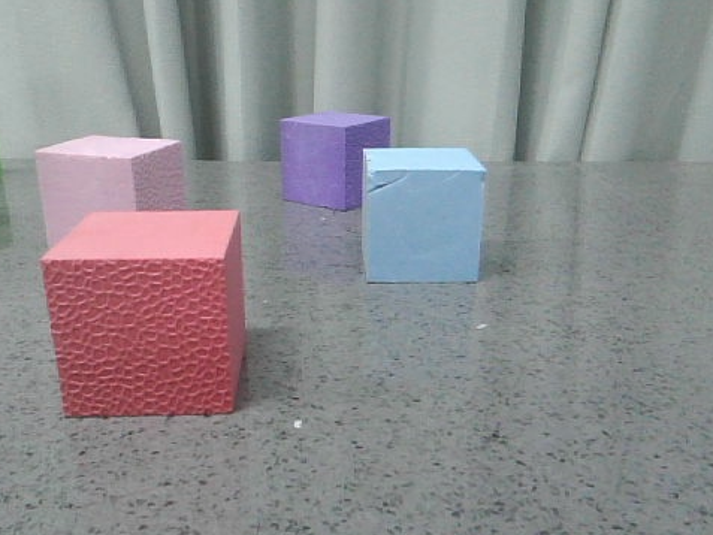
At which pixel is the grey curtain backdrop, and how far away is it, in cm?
(549, 73), 68.6 cm
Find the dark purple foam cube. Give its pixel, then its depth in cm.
(320, 154), 52.3 cm
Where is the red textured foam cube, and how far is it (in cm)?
(144, 308), 24.9 cm
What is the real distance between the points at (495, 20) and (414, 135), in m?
0.128
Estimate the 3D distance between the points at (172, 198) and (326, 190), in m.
0.125
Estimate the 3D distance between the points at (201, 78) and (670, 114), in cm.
47.8
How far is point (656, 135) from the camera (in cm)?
71.9
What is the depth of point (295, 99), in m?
0.779
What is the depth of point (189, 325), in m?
0.253
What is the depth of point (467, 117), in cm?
68.4
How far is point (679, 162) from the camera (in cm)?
75.1
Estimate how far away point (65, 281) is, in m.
0.245
